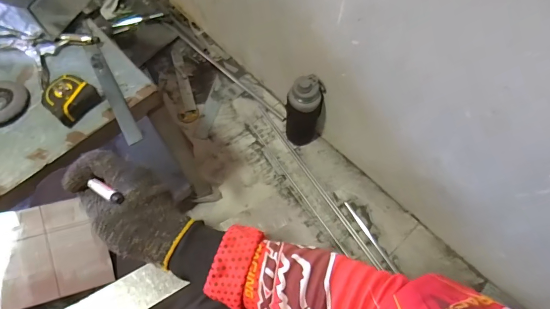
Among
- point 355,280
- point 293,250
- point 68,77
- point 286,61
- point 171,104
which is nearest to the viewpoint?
point 355,280

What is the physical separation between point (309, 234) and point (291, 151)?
279mm

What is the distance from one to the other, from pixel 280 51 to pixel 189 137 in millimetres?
413

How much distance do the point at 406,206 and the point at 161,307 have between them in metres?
0.840

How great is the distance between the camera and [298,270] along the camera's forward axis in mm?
338

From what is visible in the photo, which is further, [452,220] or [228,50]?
[228,50]

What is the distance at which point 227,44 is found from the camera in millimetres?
1236

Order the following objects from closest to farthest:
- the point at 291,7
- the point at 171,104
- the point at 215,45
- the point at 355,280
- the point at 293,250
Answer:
the point at 355,280 → the point at 293,250 → the point at 291,7 → the point at 171,104 → the point at 215,45

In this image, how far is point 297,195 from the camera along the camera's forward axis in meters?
1.065

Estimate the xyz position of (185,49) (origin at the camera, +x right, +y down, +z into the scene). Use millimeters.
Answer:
(-340, -396, 1302)

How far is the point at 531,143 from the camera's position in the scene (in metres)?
0.585

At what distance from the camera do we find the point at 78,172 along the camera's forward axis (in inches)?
14.03

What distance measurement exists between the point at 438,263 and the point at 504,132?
50.9 cm

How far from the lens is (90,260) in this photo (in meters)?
0.373

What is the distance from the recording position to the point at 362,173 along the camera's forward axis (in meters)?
1.104

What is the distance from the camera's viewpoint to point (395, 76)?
28.04 inches

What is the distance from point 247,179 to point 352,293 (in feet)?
2.601

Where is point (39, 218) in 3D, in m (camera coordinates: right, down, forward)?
(-0.255, 0.069, 0.369)

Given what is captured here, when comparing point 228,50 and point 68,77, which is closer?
point 68,77

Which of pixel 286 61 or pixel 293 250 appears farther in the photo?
pixel 286 61

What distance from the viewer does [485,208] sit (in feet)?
2.505

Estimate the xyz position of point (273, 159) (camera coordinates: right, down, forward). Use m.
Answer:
(-0.005, 0.016, 1.119)

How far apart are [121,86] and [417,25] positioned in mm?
524
